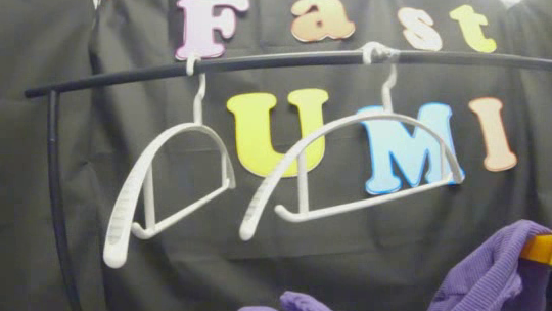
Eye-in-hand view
Q: Need depth of the spot at pixel x=296, y=235 from the camera.
A: 34 inches
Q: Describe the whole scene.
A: Two white hangers with rounded shoulders hang from a dark rail in front of a black backdrop. Colorful cut-out letters on the backdrop spell "Fast" above and "UMI" below. Purple ribbed fabric shows at the bottom, with something orange-yellow at the right edge.
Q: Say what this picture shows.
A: It shows two empty white hangers on a dark clothes rail, with colorful letters on a black backdrop behind them and some purple fabric below.
Q: Of the two, the spot at pixel x=124, y=133 and the black rail near x=288, y=61, which one is farther back?
A: the spot at pixel x=124, y=133
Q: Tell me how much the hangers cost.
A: The photo doesn't show what they cost, so I can't tell.
